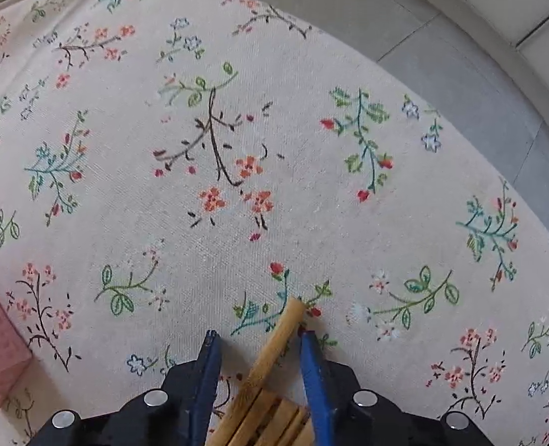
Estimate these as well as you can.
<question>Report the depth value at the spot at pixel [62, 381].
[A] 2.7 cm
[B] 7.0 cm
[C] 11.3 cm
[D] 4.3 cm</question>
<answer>[C]</answer>
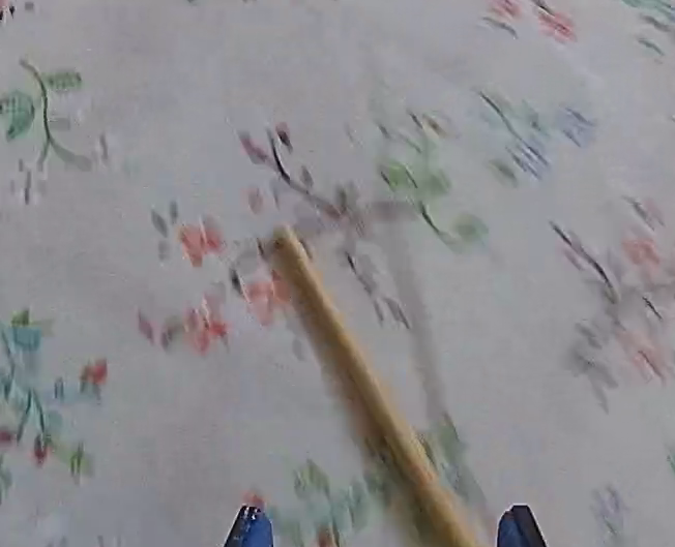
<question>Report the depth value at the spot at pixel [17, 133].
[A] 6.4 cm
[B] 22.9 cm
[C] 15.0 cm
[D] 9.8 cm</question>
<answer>[C]</answer>
